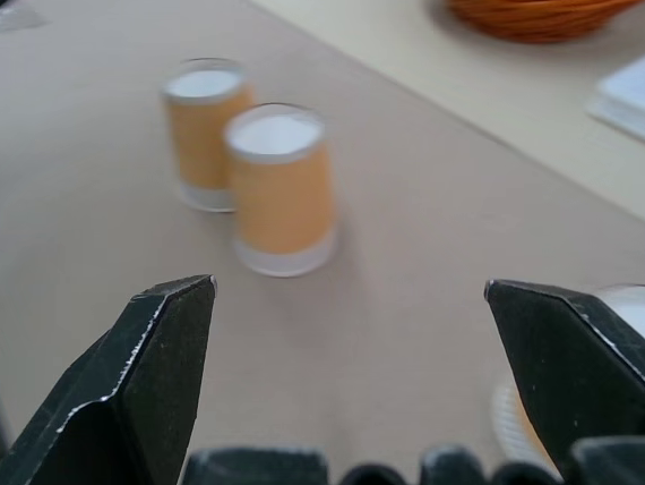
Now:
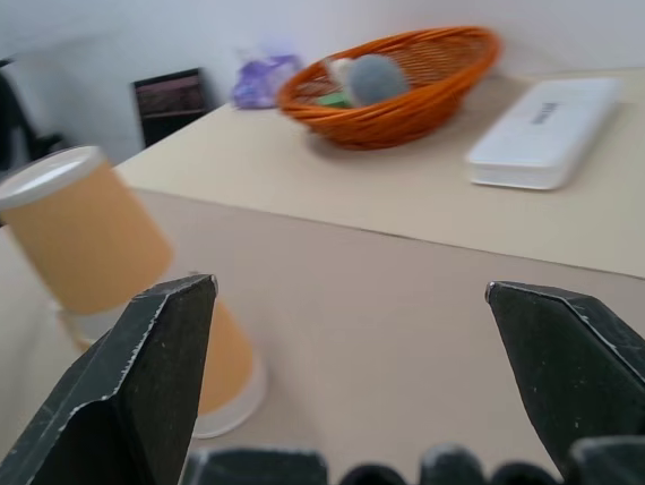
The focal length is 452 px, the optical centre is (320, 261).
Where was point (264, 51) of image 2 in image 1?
out of view
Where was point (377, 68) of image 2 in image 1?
out of view
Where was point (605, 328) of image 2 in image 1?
on the gripper
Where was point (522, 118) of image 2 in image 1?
out of view
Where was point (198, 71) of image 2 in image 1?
out of view
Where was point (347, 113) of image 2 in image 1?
out of view
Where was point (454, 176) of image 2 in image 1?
[575, 100]
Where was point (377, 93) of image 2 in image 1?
out of view
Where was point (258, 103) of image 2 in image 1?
out of view
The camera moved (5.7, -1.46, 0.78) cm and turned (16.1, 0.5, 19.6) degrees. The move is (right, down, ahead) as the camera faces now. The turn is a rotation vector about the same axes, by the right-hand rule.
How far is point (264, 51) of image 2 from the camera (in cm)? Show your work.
Same point in image 1: out of view, so can't triangulate
Depth: about 84.9 cm
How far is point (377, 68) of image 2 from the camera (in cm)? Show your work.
Same point in image 1: out of view, so can't triangulate
Depth: about 52.6 cm
